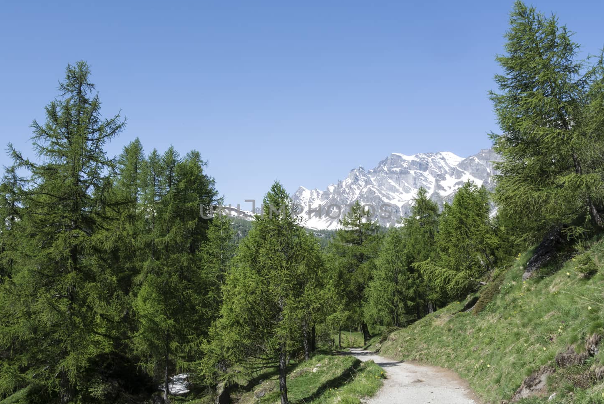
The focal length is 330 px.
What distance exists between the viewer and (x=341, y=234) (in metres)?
39.2

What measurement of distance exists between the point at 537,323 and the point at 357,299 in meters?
28.5

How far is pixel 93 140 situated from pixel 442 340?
2447 cm

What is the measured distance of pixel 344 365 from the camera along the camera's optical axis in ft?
59.0

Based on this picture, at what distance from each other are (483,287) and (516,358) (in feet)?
48.8

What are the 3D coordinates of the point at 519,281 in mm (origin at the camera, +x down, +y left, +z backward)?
(4240, -11559, -17784)

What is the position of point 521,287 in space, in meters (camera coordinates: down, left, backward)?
(4.33, -11.03, -16.77)

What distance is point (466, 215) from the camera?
2630 cm

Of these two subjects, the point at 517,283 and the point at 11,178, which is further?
the point at 11,178

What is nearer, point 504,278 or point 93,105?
point 93,105

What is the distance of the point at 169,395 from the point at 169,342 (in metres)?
3.53

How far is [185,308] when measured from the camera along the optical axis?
70.8 feet

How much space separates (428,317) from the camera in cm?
2939

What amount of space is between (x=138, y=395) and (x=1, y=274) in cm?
1401

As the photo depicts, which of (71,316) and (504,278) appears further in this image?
(504,278)

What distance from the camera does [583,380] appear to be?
7.53 m

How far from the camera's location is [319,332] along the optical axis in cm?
2509

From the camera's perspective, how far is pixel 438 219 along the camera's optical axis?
141ft

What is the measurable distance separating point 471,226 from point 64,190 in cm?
2640

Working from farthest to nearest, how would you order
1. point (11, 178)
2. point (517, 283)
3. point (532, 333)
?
point (11, 178) > point (517, 283) > point (532, 333)

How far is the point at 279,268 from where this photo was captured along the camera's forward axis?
588 inches

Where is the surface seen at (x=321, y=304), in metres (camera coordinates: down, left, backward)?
(4.55, -0.85, -14.54)

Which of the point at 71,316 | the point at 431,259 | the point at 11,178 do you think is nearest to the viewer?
the point at 71,316
